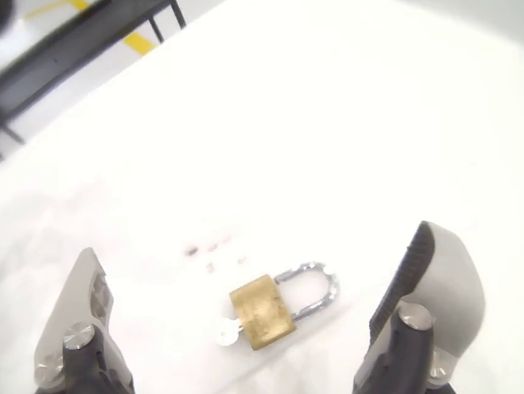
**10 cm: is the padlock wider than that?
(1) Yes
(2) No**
(2)

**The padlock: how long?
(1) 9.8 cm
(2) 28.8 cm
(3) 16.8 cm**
(1)

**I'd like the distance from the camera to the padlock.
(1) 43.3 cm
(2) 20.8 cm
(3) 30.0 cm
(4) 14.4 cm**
(2)

